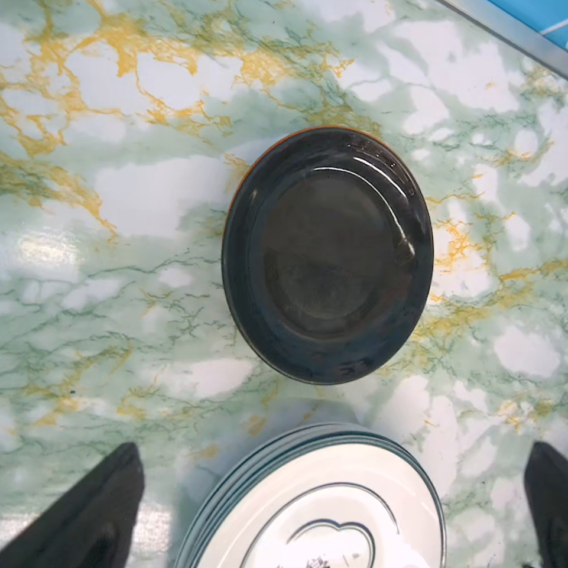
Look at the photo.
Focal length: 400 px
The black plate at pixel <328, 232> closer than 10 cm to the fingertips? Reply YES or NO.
NO
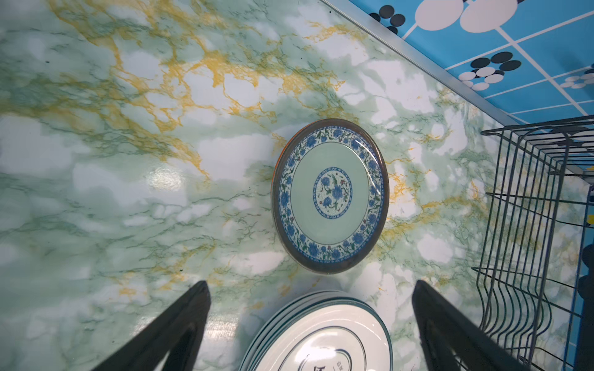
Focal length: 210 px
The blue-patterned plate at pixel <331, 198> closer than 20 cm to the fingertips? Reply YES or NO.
YES
